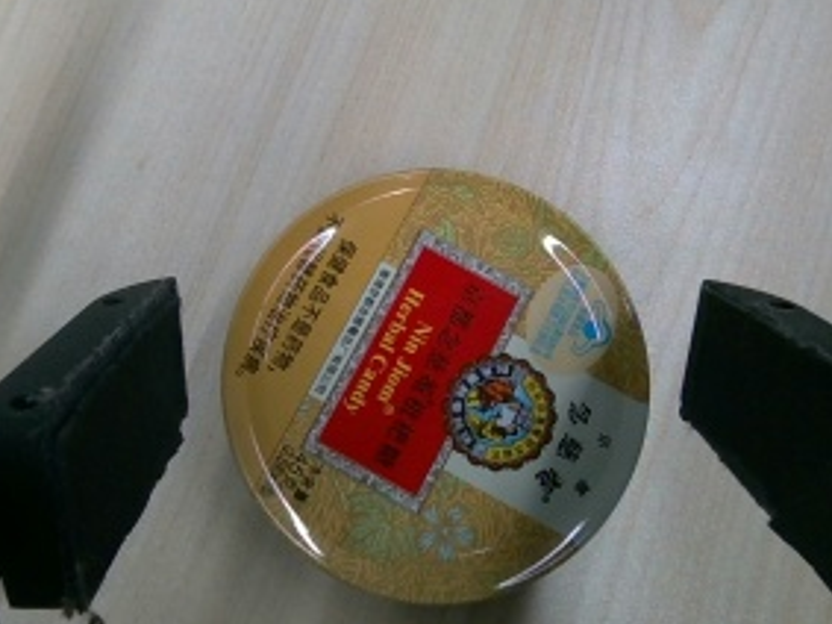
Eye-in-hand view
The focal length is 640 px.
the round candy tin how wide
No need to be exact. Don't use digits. sixty-nine millimetres
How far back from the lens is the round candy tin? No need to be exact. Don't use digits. one hundred four millimetres
